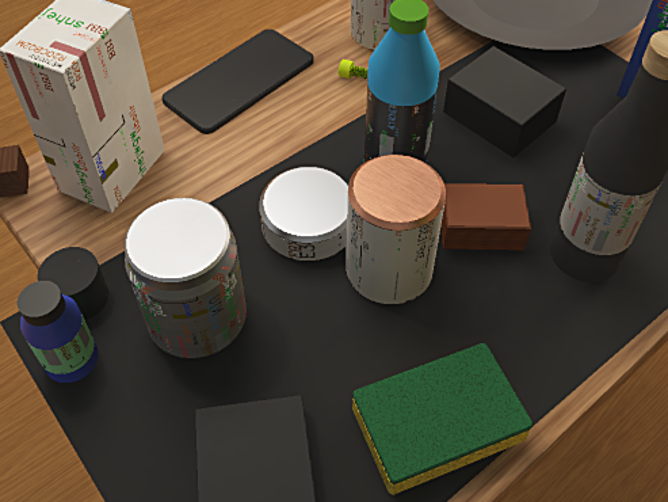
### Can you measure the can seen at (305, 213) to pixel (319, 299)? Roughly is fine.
7 centimeters

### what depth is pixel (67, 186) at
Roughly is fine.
71 centimeters

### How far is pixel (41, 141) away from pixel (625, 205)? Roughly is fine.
48 centimeters

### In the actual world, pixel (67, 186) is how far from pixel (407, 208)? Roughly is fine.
33 centimeters

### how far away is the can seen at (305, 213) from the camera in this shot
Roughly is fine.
66 centimeters

